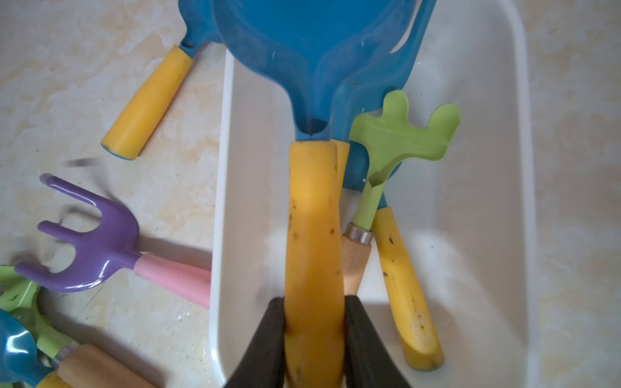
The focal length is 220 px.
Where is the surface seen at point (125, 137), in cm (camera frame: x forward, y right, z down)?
(18.4, -15.8, -4.2)

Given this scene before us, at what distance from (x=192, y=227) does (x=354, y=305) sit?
16.5 cm

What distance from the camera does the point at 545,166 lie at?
0.168m

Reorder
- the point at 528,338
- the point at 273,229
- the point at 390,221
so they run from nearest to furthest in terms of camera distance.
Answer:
the point at 528,338, the point at 390,221, the point at 273,229

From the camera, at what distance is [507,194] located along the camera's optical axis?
0.388ft

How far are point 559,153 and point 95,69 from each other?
422 millimetres

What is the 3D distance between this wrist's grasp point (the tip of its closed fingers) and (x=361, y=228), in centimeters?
7.3

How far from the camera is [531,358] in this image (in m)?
0.103

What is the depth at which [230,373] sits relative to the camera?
0.117 m

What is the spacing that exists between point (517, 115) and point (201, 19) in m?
0.243

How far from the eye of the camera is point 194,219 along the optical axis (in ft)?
0.638

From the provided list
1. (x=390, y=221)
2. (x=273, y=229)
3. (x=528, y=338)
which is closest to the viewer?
(x=528, y=338)

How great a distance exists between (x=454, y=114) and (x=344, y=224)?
3.99 inches

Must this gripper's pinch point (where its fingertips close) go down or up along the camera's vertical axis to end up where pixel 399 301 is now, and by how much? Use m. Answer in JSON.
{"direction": "down", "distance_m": 0.020}

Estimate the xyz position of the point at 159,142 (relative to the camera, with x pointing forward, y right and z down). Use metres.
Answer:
(0.204, -0.143, -0.042)

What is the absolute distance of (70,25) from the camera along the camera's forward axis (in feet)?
0.737

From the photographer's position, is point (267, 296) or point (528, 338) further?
point (267, 296)

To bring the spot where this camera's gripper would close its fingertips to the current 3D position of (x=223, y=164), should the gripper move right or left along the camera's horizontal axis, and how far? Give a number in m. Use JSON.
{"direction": "left", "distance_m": 0.051}

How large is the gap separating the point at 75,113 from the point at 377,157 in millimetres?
293

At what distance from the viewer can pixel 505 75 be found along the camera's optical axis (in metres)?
0.119

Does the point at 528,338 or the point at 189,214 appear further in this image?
the point at 189,214

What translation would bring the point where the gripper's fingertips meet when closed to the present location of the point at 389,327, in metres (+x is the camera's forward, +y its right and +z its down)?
(0.071, 0.059, 0.046)

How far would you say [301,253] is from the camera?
0.244 ft

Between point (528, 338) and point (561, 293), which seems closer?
point (528, 338)

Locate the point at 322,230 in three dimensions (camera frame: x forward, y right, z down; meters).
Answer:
(0.075, 0.004, 0.013)

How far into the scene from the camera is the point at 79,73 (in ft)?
0.718

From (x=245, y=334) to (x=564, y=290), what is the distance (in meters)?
0.231
